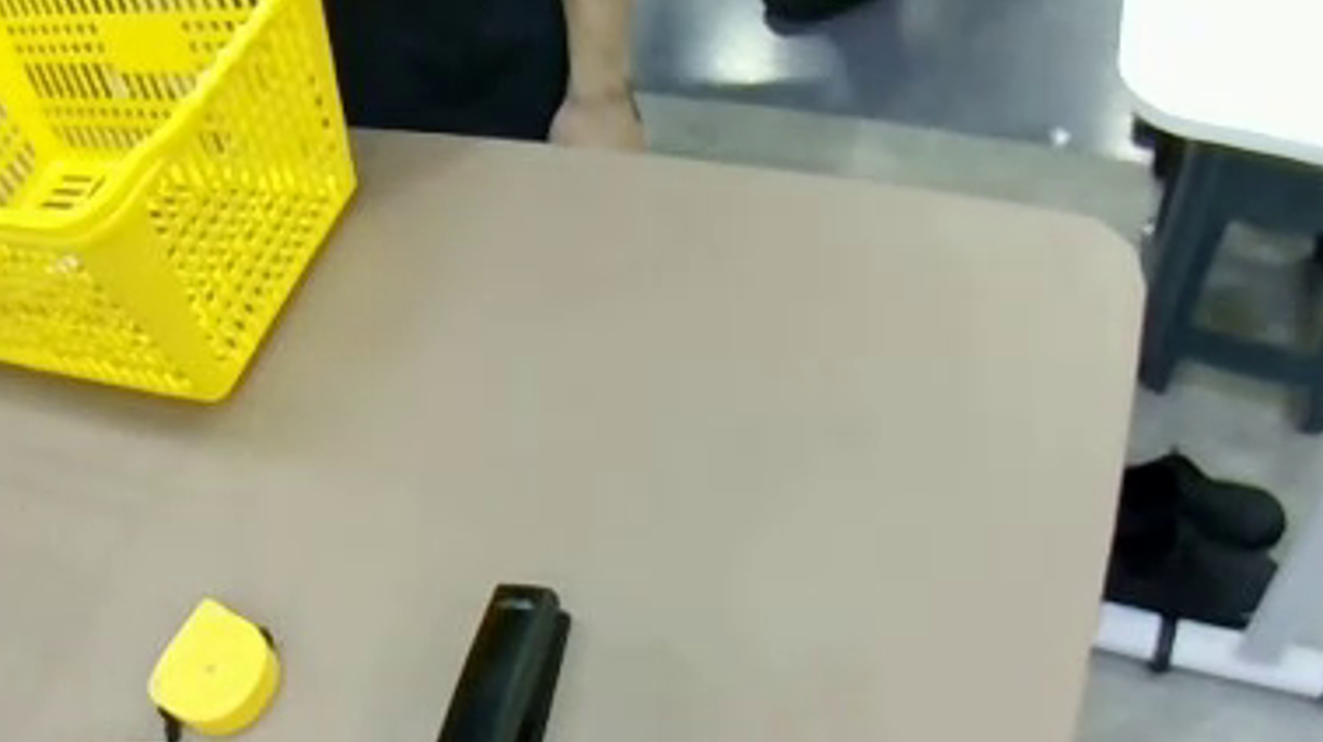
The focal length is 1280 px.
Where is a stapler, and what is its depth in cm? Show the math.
Pixel: (498, 715)
Edge pixels: (449, 706), (544, 728)
Apparent size = √((544 − 449)² + (728 − 706)²) = 98 px
Real size ≈ 4.2 cm
Depth = focal length × real size ÷ apparent size = 1280 × 4.2 ÷ 98 = 54.9 cm
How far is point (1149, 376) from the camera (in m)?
1.582
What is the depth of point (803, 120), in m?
2.098
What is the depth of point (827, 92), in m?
2.128
